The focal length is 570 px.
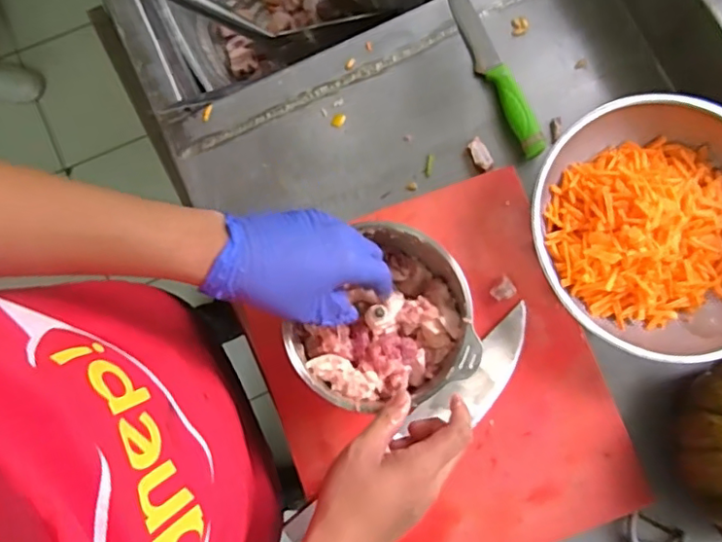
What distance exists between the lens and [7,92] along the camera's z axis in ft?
5.148

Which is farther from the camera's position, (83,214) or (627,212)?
(627,212)

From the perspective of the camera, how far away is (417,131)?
0.695 meters

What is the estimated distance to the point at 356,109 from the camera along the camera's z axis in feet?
2.313

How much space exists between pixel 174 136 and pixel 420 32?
12.96 inches

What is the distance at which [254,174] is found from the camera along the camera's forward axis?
2.284ft

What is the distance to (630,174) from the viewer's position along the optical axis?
2.033ft

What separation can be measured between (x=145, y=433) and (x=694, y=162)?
620 mm

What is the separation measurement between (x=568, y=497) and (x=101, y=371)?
477 millimetres

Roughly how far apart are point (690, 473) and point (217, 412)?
0.444 meters

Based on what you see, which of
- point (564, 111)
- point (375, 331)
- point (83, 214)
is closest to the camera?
point (83, 214)

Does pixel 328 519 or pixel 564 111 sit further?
pixel 564 111

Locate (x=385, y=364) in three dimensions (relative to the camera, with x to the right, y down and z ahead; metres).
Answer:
(0.023, 0.087, 0.534)

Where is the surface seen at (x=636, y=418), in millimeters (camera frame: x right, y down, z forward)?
(306, 163, 631)

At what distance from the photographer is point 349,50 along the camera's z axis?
712mm

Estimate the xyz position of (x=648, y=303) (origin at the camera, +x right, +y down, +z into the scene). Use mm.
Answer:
(310, 34, 611)

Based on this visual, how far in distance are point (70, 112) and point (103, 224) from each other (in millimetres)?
1521

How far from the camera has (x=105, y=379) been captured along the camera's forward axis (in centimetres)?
33.6

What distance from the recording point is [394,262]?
587mm

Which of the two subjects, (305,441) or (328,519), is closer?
(328,519)

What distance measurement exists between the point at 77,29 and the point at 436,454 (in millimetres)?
1700

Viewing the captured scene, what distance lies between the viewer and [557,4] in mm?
712

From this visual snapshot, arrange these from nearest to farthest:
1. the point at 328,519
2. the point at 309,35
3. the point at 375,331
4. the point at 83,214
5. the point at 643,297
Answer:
1. the point at 83,214
2. the point at 328,519
3. the point at 375,331
4. the point at 643,297
5. the point at 309,35
